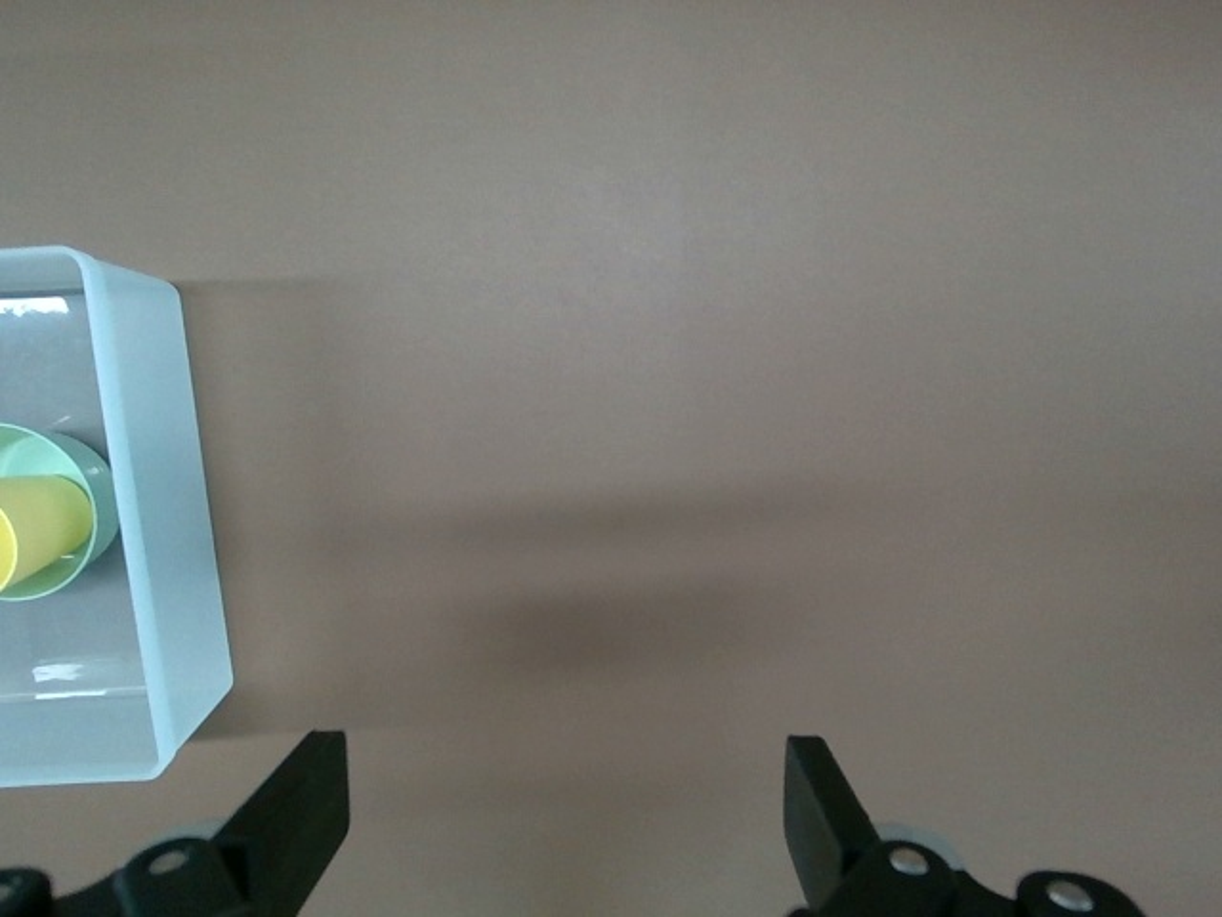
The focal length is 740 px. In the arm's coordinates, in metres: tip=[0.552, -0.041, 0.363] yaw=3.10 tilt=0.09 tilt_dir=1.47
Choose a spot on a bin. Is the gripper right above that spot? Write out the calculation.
Bin: pixel (170, 537)
Going straight down, the gripper lands at: (605, 459)
Gap right in the picture ≈ -0.286 m
Gap up in the picture ≈ -0.036 m
Picture right, in the arm's axes = (cos(yaw), sin(yaw)) = (cos(3.10), sin(3.10)) = (-0.999, 0.042)
Picture up, in the arm's axes = (-sin(yaw), cos(yaw)) = (-0.042, -0.999)
Move = gap right × picture right + gap up × picture up = -0.286 × (-0.999, 0.042) + (-0.036) × (-0.042, -0.999) = (0.287, 0.024) m
New position = tip + move = (0.552, -0.041) + (0.287, 0.024) = (0.839, -0.017) m
Distance to move = √(0.287² + 0.024²) = 0.288 m
Lined up (within 0.02 m)? 0.288 ≥ 0.02, so no
